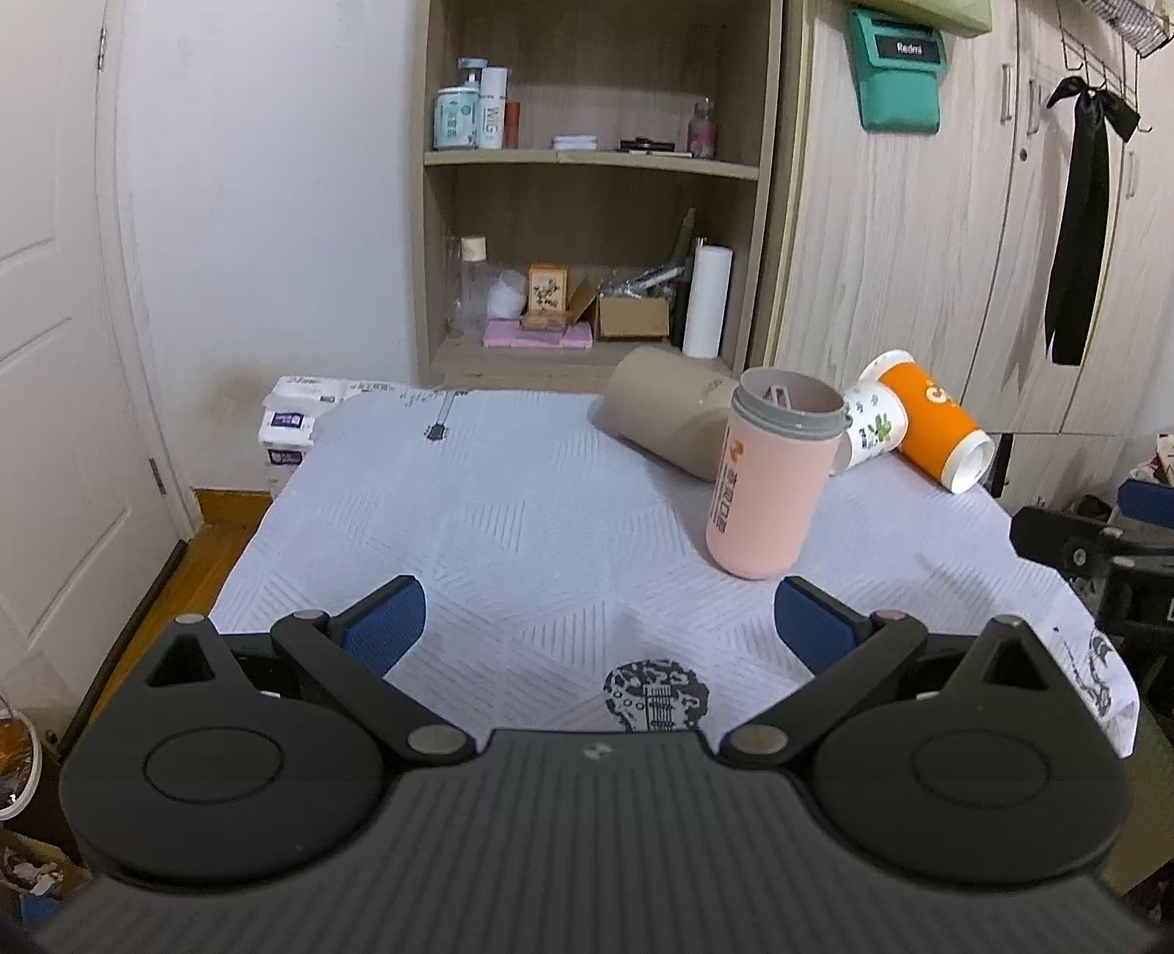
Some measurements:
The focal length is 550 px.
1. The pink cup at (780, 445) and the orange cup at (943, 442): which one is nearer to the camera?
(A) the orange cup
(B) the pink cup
(B)
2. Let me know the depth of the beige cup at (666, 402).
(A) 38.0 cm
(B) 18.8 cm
(A)
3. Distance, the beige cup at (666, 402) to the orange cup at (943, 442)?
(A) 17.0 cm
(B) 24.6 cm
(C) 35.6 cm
(B)
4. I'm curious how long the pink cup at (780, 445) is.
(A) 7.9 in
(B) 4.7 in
(B)
